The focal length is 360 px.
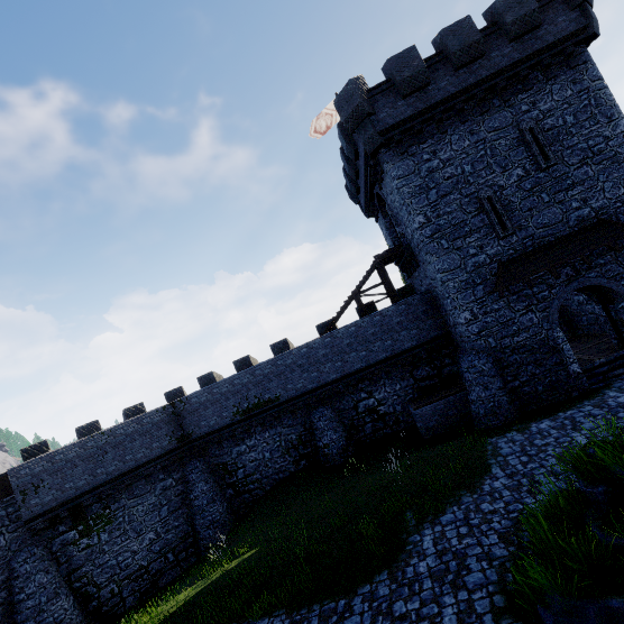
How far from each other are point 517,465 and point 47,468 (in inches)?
823

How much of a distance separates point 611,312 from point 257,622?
61.6 feet

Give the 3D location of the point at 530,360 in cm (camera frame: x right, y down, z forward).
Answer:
(955, 217, 1588)

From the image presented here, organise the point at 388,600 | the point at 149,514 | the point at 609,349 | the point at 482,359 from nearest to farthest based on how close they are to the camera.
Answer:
the point at 388,600 → the point at 482,359 → the point at 609,349 → the point at 149,514

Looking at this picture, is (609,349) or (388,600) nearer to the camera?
(388,600)

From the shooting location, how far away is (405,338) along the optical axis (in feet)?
65.2

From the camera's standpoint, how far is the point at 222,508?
2015 centimetres

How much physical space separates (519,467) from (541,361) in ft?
20.9

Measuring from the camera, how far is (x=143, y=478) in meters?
19.9

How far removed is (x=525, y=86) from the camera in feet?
54.7

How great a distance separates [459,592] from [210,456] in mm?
17440

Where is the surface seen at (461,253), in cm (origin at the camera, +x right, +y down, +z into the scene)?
(686, -267, 1675)

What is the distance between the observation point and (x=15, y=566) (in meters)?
15.7

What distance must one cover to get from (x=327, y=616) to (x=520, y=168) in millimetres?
18347

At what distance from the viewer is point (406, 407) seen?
2010cm

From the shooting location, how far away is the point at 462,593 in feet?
23.0

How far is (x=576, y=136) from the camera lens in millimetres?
16385

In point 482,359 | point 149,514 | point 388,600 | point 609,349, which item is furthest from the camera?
point 149,514

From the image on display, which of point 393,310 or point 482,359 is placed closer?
point 482,359

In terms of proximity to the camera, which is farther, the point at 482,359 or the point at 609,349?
the point at 609,349

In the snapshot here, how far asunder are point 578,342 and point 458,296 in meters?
10.0

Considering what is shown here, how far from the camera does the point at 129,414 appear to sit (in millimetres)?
23971

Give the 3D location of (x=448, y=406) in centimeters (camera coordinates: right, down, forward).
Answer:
(664, 466, 1753)
